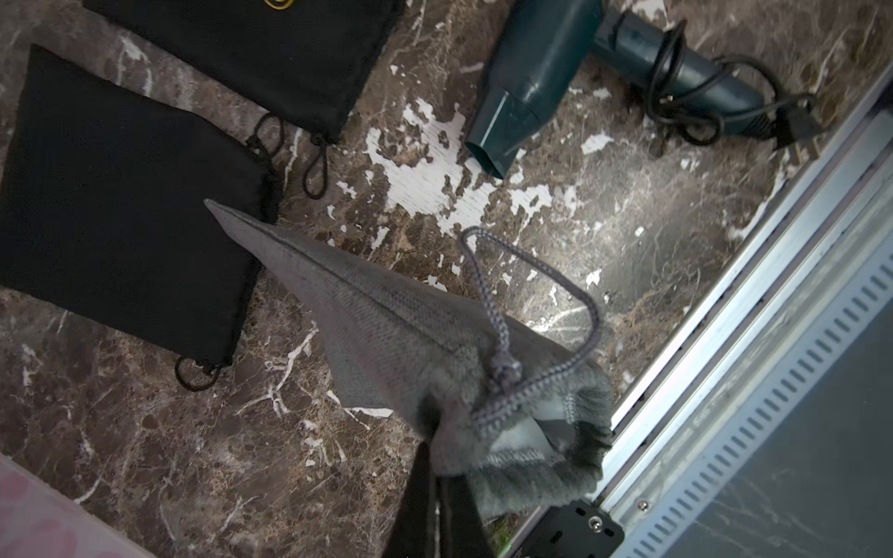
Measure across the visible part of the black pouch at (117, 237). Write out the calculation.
Physical span ~ 20.2 cm
Edges: (87, 317), (169, 106)
Span in the image = sqrt((169 - 87)**2 + (317 - 106)**2) = 226 px
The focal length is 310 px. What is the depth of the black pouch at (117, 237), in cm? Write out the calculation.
Depth = focal length * physical span / span in the image = 310 * 20.2 / 226 = 27.7 cm
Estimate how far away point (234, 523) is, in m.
0.34
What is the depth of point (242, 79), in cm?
26.8
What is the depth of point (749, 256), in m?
0.28
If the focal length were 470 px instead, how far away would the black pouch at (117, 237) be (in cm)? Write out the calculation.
Depth = focal length * physical span / span in the image = 470 * 20.2 / 226 = 42.0 cm
